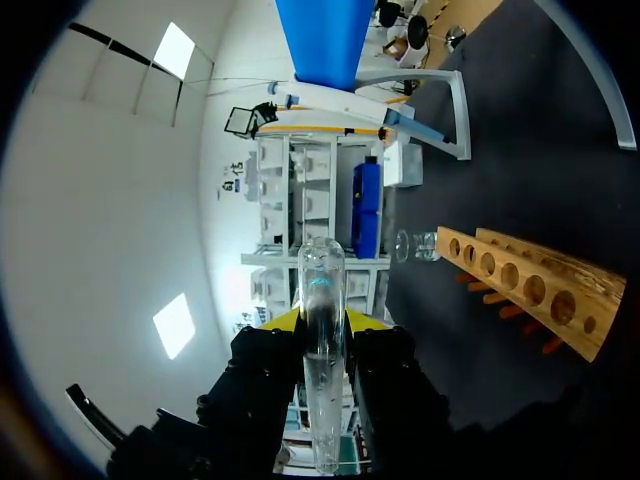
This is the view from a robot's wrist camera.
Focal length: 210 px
**Question:** What depth would a depth sensor at the camera report for pixel [184, 143]? Measure in metres.
**Answer:** Roughly 1.90 metres.

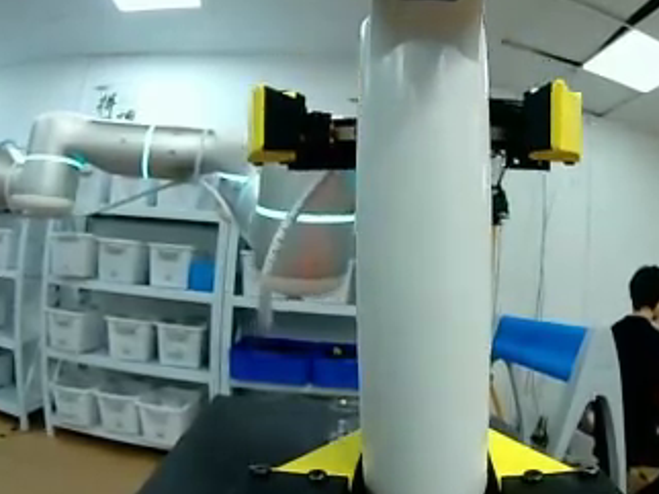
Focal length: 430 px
**Question:** What depth would a depth sensor at the camera report for pixel [230, 265]? Measure in metres.
**Answer:** Roughly 2.22 metres.

